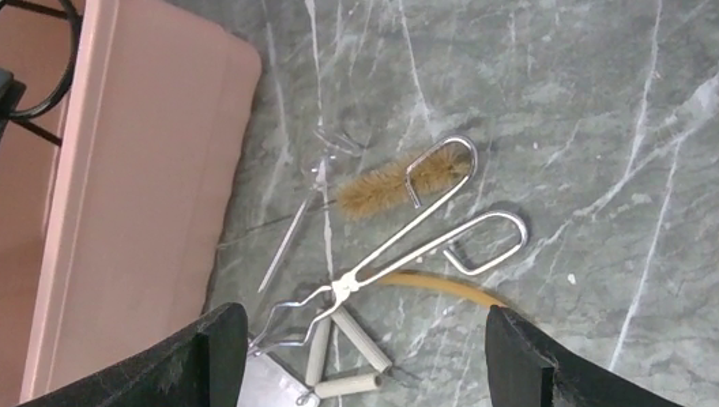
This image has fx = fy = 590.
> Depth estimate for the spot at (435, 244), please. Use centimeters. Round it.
Roughly 35 cm.
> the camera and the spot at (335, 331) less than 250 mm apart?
No.
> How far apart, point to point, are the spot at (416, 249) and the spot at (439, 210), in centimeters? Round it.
Roughly 3 cm.
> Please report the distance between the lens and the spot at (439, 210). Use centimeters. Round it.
Roughly 36 cm.
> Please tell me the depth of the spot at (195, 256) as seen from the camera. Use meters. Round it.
Roughly 0.44 m.
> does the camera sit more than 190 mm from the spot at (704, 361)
Yes.
